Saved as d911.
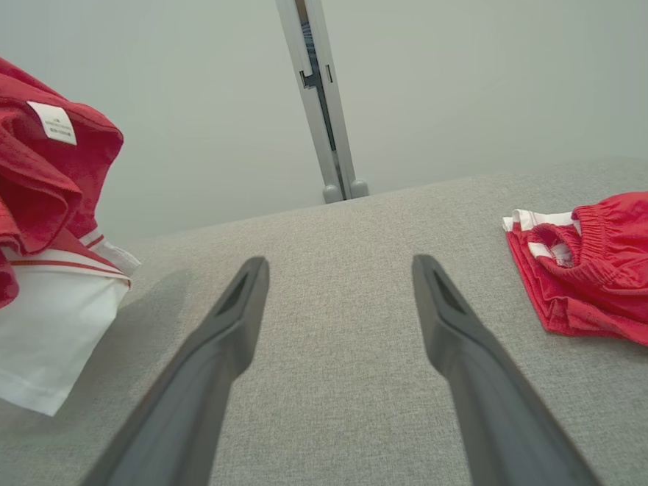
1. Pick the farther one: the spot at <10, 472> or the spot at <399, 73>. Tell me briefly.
It's the spot at <399, 73>.
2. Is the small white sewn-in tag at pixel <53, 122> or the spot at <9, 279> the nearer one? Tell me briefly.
The spot at <9, 279> is nearer.
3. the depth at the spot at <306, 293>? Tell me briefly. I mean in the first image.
That's 351 mm.
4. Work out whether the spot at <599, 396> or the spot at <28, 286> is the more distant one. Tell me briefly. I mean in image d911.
That's the spot at <28, 286>.
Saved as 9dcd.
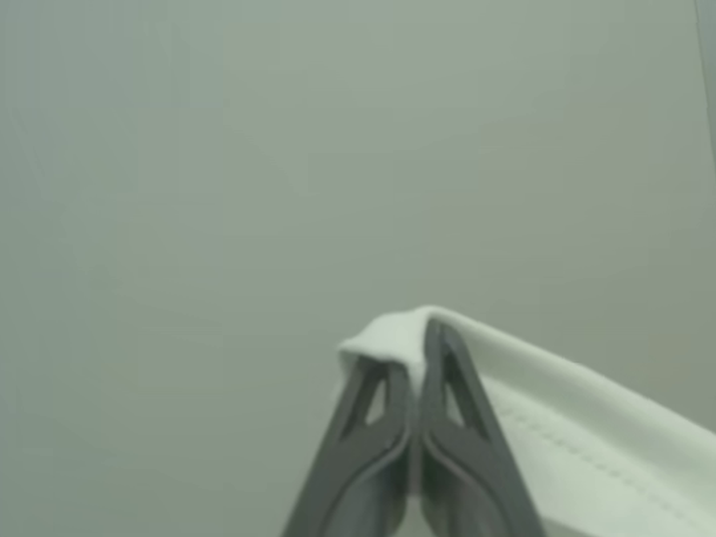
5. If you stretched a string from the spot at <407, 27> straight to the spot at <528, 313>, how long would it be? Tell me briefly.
That's roughly 239 mm.
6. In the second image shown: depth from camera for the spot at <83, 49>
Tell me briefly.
The spot at <83, 49> sits about 521 mm away.
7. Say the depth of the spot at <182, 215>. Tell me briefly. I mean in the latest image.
Its depth is about 515 mm.
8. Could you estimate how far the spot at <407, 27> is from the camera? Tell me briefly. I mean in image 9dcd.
Depth: 506 mm.
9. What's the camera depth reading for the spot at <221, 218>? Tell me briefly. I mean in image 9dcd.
513 mm from the camera.
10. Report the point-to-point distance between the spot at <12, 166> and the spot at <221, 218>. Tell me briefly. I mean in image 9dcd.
Straight line: 169 mm.
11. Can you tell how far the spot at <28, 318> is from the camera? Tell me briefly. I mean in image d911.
Somewhere near 260 mm.
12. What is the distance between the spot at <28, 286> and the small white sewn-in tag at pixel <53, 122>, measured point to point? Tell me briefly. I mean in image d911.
Straight line: 125 mm.
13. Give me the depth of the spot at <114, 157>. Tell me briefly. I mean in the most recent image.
Roughly 518 mm from the viewpoint.
